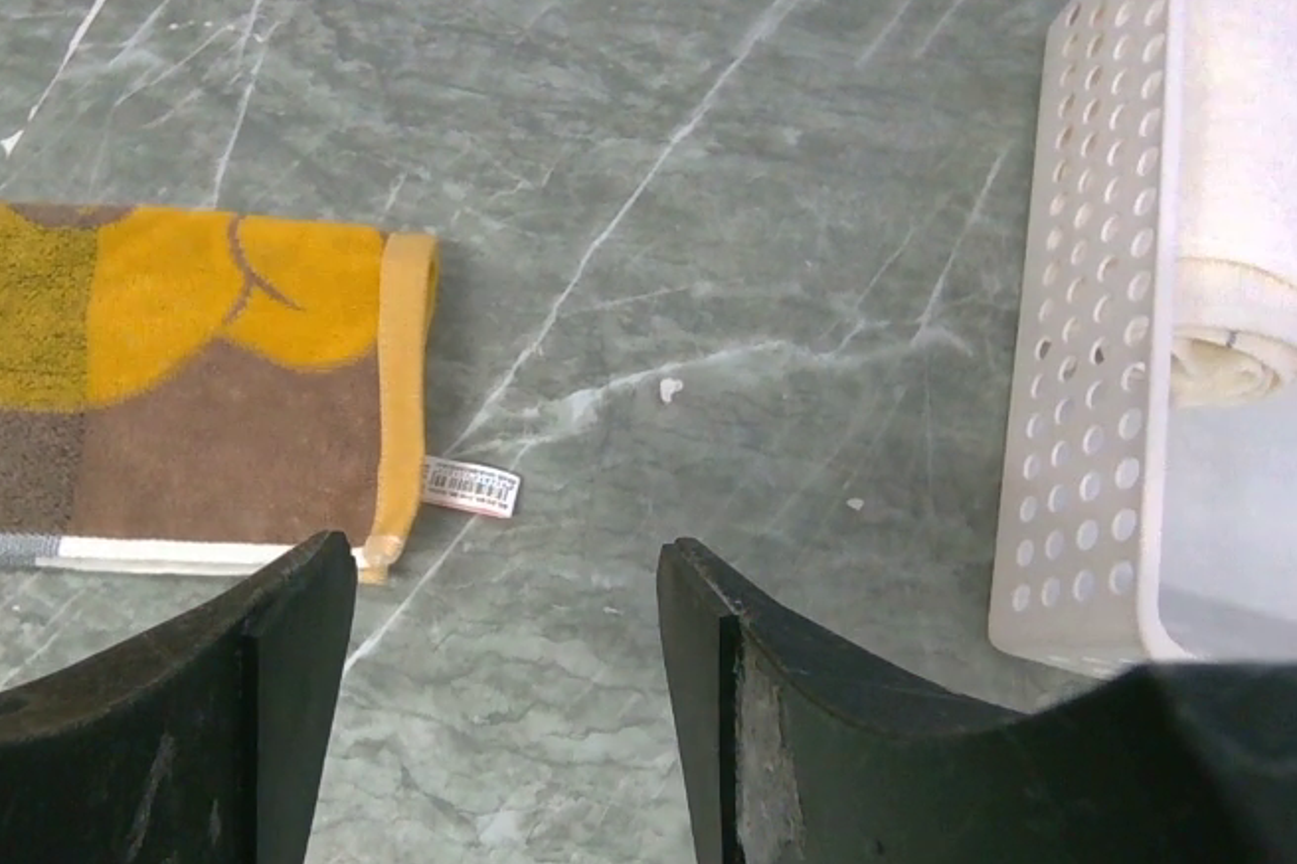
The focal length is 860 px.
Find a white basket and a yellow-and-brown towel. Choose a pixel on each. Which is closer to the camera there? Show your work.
White basket: at (1078, 556), depth ≈ 24.6 cm
Yellow-and-brown towel: at (36, 384), depth ≈ 28.1 cm
Comparison: 24.6 < 28.1
Closer to the camera: white basket
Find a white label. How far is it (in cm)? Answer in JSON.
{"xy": [467, 487], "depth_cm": 29.1}
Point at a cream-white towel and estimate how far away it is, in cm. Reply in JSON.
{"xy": [1270, 86], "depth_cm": 28.0}
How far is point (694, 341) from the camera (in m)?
0.313
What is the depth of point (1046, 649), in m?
0.258
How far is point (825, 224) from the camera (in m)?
0.330
